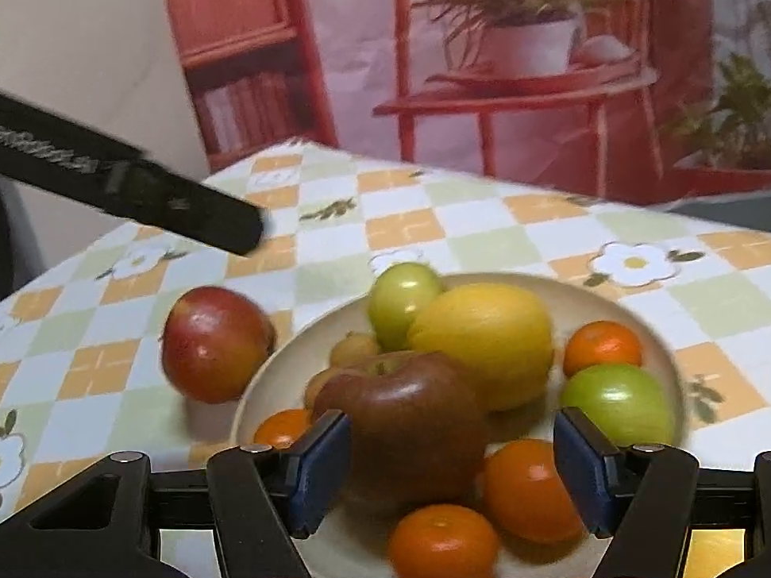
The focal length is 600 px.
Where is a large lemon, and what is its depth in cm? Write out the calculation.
Position in the image: (495, 329)
Edge pixels: (440, 295), (546, 380)
Size in pixels = √((546 − 440)² + (380 − 295)²) = 136 px
Physical size ≈ 5.8 cm
Depth = focal length × physical size / size in pixels = 600 × 5.8 / 136 = 25.6 cm
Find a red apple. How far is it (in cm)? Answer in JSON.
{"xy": [217, 337], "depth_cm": 27.2}
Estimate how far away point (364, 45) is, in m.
0.822
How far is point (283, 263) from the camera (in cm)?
42.7
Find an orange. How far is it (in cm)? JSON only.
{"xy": [442, 545], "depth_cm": 18.2}
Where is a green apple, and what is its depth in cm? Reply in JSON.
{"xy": [619, 398], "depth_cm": 21.2}
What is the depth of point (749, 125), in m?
0.974
